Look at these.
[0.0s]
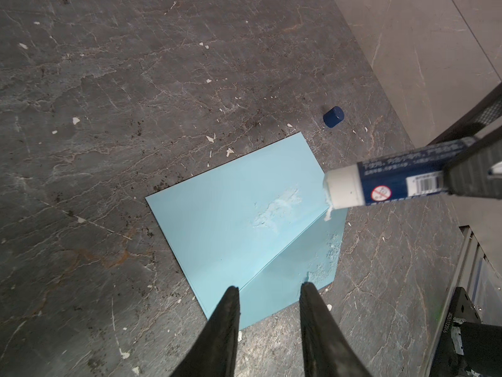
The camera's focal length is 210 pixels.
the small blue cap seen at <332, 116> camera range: 331 millimetres
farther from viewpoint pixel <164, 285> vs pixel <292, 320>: Pixel <292, 320>
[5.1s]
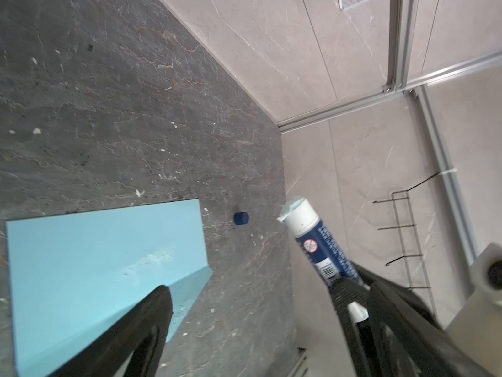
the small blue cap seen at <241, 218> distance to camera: 458 millimetres
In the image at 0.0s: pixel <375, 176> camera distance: 110 millimetres
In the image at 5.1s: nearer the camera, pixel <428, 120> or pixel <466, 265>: Pixel <466, 265>
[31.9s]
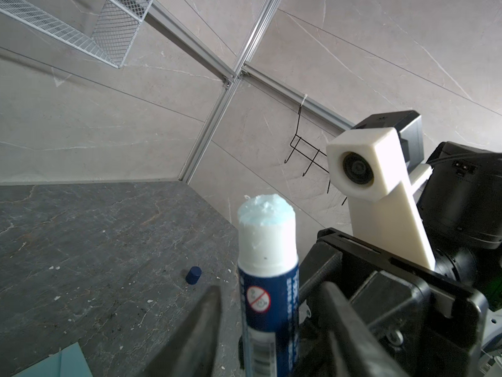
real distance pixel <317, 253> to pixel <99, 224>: 492 millimetres
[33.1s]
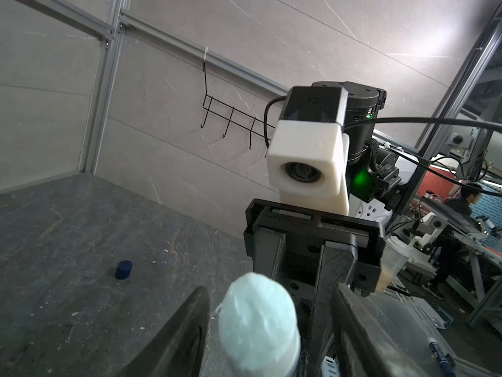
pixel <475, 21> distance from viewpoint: 512 millimetres
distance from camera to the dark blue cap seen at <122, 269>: 453 millimetres
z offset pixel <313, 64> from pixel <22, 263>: 190 millimetres
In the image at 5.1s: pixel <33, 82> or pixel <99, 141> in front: Pixel <33, 82>
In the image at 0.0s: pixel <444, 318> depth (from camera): 334 millimetres
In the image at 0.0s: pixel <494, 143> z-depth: 81 millimetres
